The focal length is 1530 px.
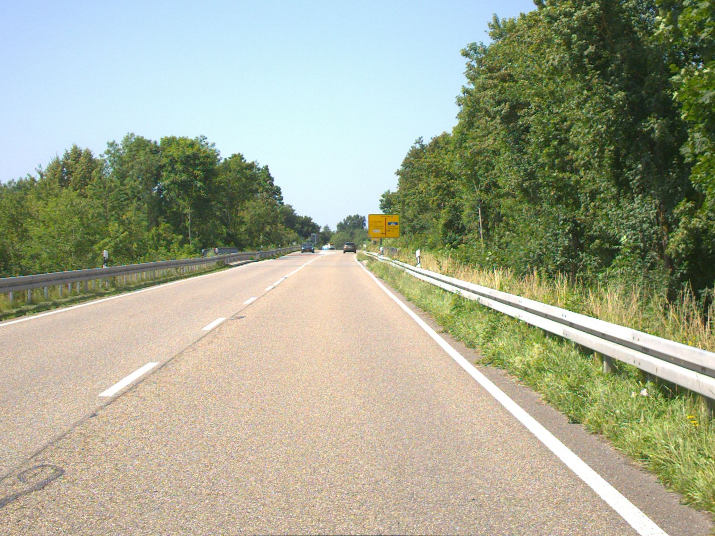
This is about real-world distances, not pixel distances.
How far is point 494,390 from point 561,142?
24.1 m

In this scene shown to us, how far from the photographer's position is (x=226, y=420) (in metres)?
13.0

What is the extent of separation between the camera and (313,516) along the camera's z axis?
857cm

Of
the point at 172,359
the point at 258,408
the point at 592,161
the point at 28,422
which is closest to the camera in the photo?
the point at 28,422

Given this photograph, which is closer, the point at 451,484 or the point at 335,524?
the point at 335,524

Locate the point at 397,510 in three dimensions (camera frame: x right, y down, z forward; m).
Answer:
(0.23, 1.38, 8.80)

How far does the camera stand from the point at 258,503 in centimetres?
892

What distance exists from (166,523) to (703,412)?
13.9 feet

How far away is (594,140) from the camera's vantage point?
34117mm

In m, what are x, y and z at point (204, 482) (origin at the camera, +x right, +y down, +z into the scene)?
(-0.97, 1.36, 9.72)

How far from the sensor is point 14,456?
10.9 m

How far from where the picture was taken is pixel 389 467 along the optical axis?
10.4 meters

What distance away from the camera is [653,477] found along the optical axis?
9982 millimetres

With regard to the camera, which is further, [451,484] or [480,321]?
[480,321]

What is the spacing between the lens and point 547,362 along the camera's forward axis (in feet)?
53.4

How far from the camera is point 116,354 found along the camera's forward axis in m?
20.3

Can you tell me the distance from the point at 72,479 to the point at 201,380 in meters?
6.95

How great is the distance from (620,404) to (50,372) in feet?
26.4

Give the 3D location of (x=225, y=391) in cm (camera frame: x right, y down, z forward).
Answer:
(-134, 124, 1548)

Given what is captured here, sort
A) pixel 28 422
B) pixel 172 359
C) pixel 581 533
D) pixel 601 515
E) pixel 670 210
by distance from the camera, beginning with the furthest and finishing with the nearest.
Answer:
pixel 670 210
pixel 172 359
pixel 28 422
pixel 601 515
pixel 581 533

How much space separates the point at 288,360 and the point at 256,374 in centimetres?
221

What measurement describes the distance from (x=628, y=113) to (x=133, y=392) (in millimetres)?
17292

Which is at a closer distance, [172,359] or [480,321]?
[172,359]
